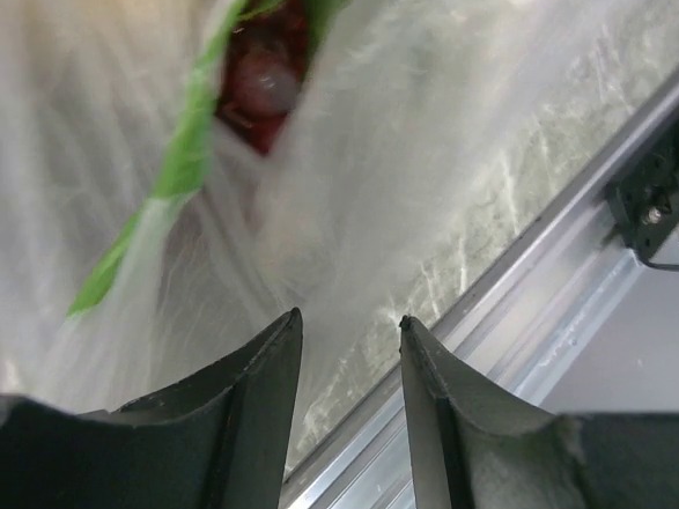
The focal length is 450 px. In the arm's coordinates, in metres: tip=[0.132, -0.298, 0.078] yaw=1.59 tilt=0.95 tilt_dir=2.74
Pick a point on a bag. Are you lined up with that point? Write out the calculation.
Bag: at (382, 163)
Where the gripper would land if lowered straight down: (286, 303)
Gap right in the picture ≈ 0.047 m
Gap up in the picture ≈ 0.066 m
Picture right, in the arm's axes = (cos(yaw), sin(yaw)) = (cos(1.59), sin(1.59)) = (-0.019, 1.000)
Picture up, in the arm's axes = (-sin(yaw), cos(yaw)) = (-1.000, -0.019)
Move = gap right × picture right + gap up × picture up = 0.047 × (-0.019, 1.000) + 0.066 × (-1.000, -0.019) = (-0.067, 0.046) m
New position = tip + move = (0.132, -0.298) + (-0.067, 0.046) = (0.065, -0.252) m
Length of the move = √((-0.067)² + 0.046²) = 0.081 m
Lined up (within 0.02 m)? 0.081 ≥ 0.02, so no
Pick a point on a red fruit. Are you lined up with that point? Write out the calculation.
Red fruit: at (264, 82)
Where the gripper would land if lowered straight down: (286, 303)
Gap right in the picture ≈ -0.012 m
Gap up in the picture ≈ 0.093 m
Picture right, in the arm's axes = (cos(yaw), sin(yaw)) = (cos(1.59), sin(1.59)) = (-0.019, 1.000)
Picture up, in the arm's axes = (-sin(yaw), cos(yaw)) = (-1.000, -0.019)
Move = gap right × picture right + gap up × picture up = -0.012 × (-0.019, 1.000) + 0.093 × (-1.000, -0.019) = (-0.093, -0.014) m
New position = tip + move = (0.132, -0.298) + (-0.093, -0.014) = (0.039, -0.312) m
Length of the move = √((-0.093)² + (-0.014)²) = 0.094 m
Lined up (within 0.02 m)? 0.094 ≥ 0.02, so no
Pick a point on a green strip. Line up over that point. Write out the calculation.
Green strip: at (174, 181)
Where the gripper would land if lowered straight down: (286, 303)
Gap right in the picture ≈ -0.047 m
Gap up in the picture ≈ 0.050 m
Picture right, in the arm's axes = (cos(yaw), sin(yaw)) = (cos(1.59), sin(1.59)) = (-0.019, 1.000)
Picture up, in the arm's axes = (-sin(yaw), cos(yaw)) = (-1.000, -0.019)
Move = gap right × picture right + gap up × picture up = -0.047 × (-0.019, 1.000) + 0.050 × (-1.000, -0.019) = (-0.049, -0.048) m
New position = tip + move = (0.132, -0.298) + (-0.049, -0.048) = (0.083, -0.346) m
Length of the move = √((-0.049)² + (-0.048)²) = 0.069 m
Lined up to begin with (within 0.02 m)? 0.069 ≥ 0.02, so no
